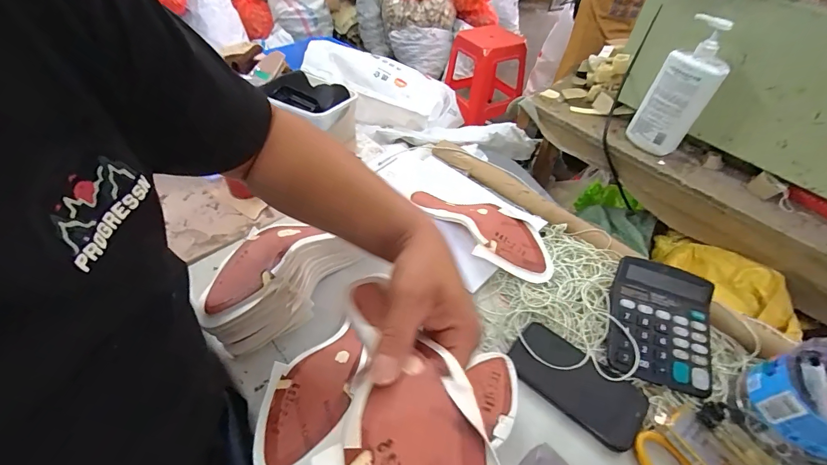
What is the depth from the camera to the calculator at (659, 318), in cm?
45.2
